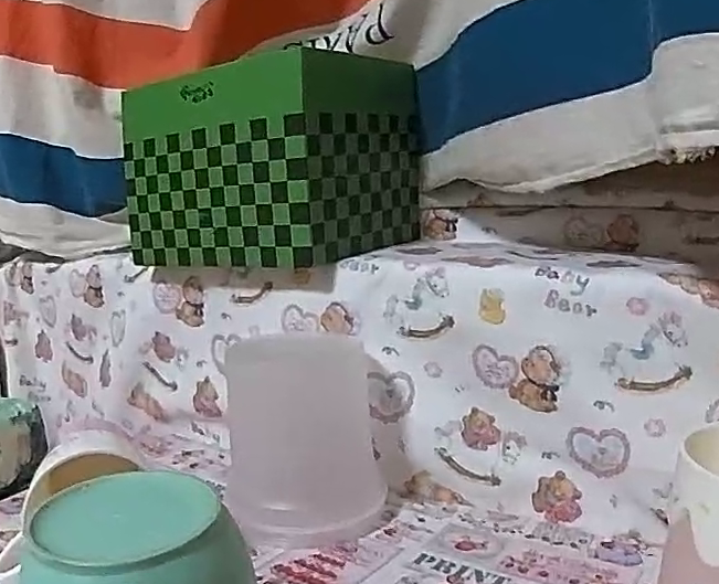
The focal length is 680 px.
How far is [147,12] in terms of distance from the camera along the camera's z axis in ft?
1.87

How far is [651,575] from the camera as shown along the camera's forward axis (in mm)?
302

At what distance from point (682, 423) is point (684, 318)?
5.6 cm

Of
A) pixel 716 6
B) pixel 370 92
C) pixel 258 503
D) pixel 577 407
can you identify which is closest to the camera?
pixel 716 6

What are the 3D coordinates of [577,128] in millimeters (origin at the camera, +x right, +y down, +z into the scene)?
(115, -92, 352)

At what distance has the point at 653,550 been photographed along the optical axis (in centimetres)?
32.3

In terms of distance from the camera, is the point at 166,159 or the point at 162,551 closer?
the point at 162,551

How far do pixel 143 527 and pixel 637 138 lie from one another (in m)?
0.29

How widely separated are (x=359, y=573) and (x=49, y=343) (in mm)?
448

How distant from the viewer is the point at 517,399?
367mm

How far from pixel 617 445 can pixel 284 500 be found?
18.7cm

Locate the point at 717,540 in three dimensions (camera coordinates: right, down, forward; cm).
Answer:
(12.6, 8.6, 20.5)

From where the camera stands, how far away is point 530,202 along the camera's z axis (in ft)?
1.52

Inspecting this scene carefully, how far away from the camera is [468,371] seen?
1.255 feet

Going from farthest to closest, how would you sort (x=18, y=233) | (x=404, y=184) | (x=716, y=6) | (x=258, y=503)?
1. (x=18, y=233)
2. (x=404, y=184)
3. (x=258, y=503)
4. (x=716, y=6)

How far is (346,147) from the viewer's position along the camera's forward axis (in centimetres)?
42.6

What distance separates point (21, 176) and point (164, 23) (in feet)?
0.64

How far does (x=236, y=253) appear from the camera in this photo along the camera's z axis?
0.44 metres

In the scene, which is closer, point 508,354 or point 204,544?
point 204,544

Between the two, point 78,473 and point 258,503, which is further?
point 258,503

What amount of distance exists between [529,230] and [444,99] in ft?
0.36

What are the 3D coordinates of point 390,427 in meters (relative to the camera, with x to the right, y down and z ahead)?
(0.019, 0.084, 0.413)

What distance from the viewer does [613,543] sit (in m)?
0.34
